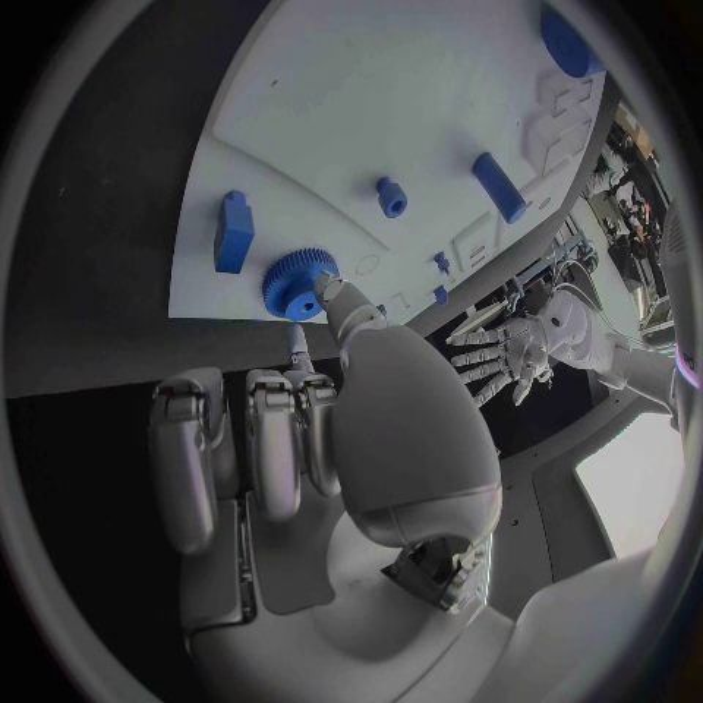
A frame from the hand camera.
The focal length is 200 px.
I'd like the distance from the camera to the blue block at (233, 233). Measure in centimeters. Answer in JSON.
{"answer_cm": 6}

